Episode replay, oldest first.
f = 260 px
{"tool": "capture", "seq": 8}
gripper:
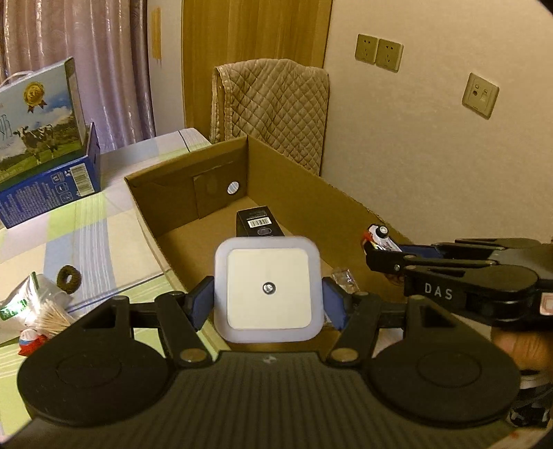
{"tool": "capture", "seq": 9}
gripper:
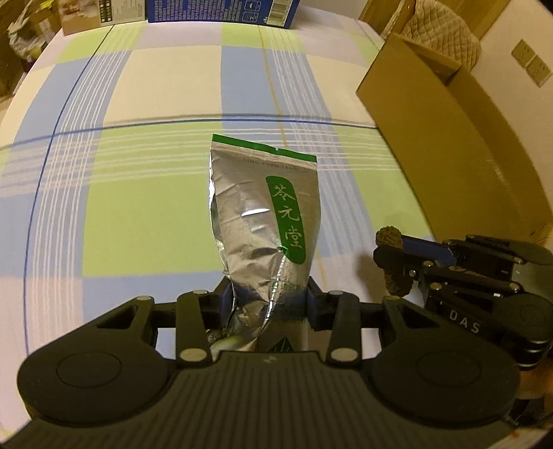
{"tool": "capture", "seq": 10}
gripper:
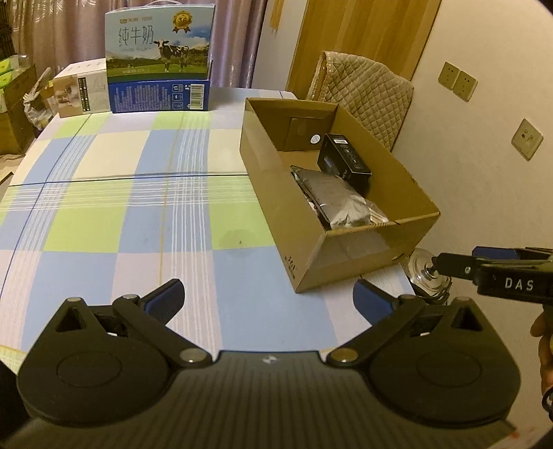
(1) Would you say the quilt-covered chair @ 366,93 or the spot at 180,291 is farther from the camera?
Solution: The quilt-covered chair @ 366,93
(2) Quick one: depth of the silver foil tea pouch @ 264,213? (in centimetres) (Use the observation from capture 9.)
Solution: 14.0 cm
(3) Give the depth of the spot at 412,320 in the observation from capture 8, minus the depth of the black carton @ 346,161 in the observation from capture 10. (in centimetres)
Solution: -37.9 cm
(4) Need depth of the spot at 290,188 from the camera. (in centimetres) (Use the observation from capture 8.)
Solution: 38.7 cm
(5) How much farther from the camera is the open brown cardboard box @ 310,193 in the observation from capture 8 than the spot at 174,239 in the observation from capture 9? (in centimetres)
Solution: 13.9 cm
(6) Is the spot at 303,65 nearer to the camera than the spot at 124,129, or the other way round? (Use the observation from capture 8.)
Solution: The spot at 303,65
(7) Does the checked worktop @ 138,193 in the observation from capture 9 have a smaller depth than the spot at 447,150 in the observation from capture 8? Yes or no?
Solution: Yes
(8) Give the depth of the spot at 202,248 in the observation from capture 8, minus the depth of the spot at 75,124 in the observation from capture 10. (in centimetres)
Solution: -12.8 cm
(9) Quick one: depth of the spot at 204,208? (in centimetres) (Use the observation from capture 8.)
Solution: 43.4 cm
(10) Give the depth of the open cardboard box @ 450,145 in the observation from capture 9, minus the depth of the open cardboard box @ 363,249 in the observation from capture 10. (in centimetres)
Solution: -7.2 cm
